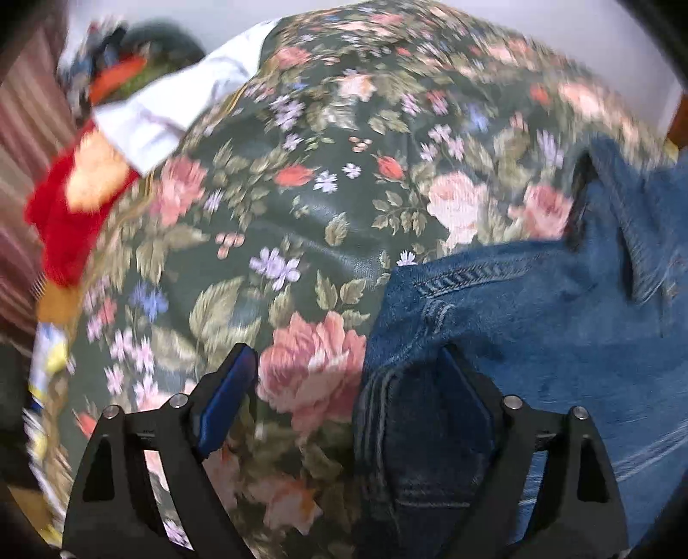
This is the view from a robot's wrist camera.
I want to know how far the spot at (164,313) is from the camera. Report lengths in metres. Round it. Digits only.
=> 0.11
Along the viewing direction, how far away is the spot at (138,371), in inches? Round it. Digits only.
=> 4
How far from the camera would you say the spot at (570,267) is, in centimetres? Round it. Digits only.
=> 10
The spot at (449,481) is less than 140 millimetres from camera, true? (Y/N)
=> Y
